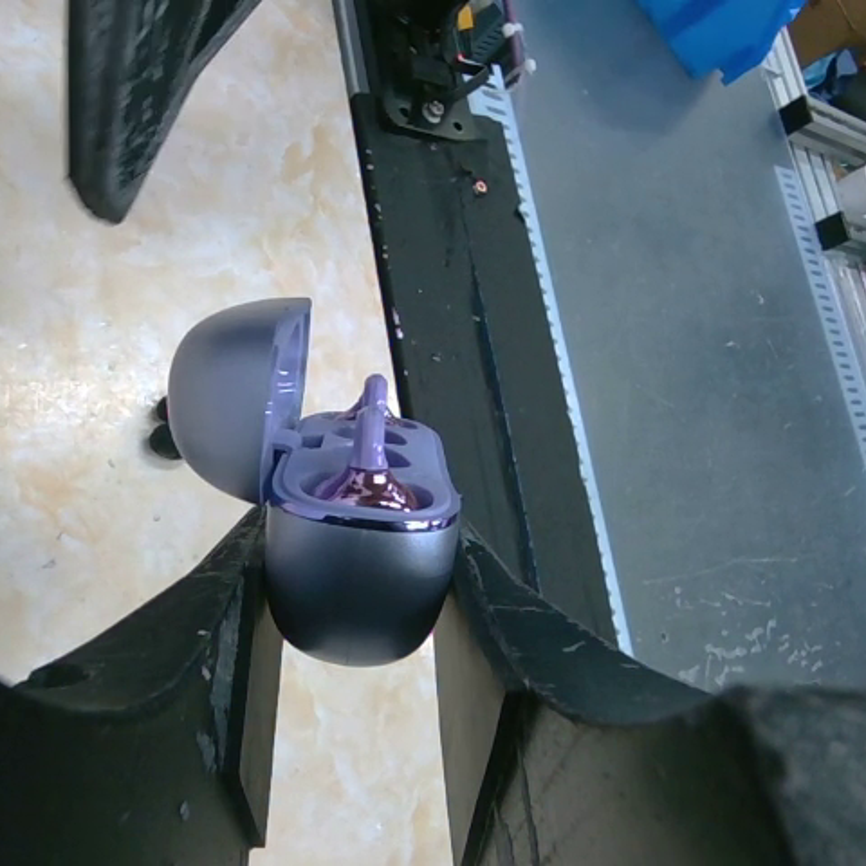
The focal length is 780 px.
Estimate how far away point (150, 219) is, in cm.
35.8
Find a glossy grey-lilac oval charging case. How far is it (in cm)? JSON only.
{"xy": [345, 469], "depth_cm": 10.6}
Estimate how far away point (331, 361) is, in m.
0.391
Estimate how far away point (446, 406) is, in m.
0.423
